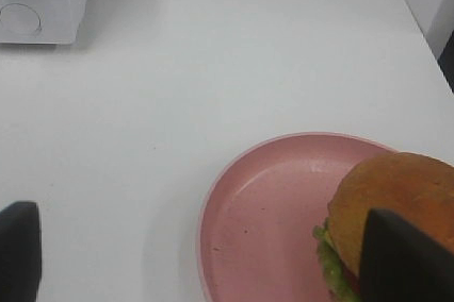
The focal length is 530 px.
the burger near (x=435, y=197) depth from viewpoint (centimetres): 27
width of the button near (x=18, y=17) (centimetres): 3
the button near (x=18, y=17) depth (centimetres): 49
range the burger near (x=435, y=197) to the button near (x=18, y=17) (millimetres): 379
